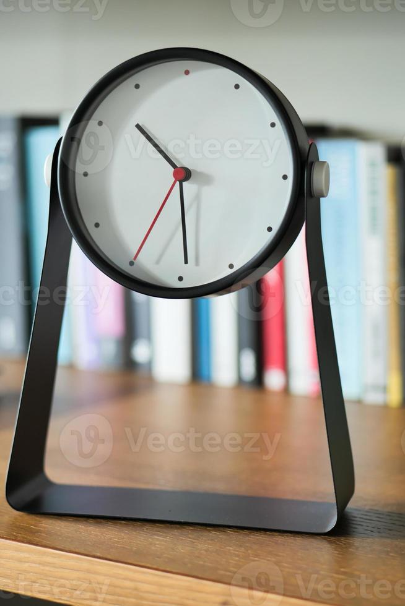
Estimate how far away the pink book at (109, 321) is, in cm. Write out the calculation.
Endpoints: (108, 278), (108, 370)
True size ≈ 6.5 cm
Apparent size = 370 − 278 = 92 px
Focal length ≈ 1370 px
Distance from the camera = focal length × true size / apparent size = 1370 × 6.5 / 92 = 96.8 cm
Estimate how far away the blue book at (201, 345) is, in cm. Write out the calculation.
Endpoints: (201, 298), (203, 382)
True size ≈ 5.7 cm
Apparent size = √((203 − 201)² + (382 − 298)²) = 84 px
Distance from the camera = focal length × true size / apparent size = 1370 × 5.7 / 84 = 93.0 cm
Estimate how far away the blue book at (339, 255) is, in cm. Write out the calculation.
Endpoints: (336, 140), (349, 399)
True size ≈ 16.6 cm
Apparent size = √((349 − 336)² + (399 − 140)²) = 259 px
Distance from the camera = focal length × true size / apparent size = 1370 × 16.6 / 259 = 87.8 cm
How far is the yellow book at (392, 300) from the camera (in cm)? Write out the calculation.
Endpoints: (394, 165), (394, 407)
True size ≈ 15.4 cm
Apparent size = 407 − 165 = 242 px
Distance from the camera = focal length × true size / apparent size = 1370 × 15.4 / 242 = 87.2 cm
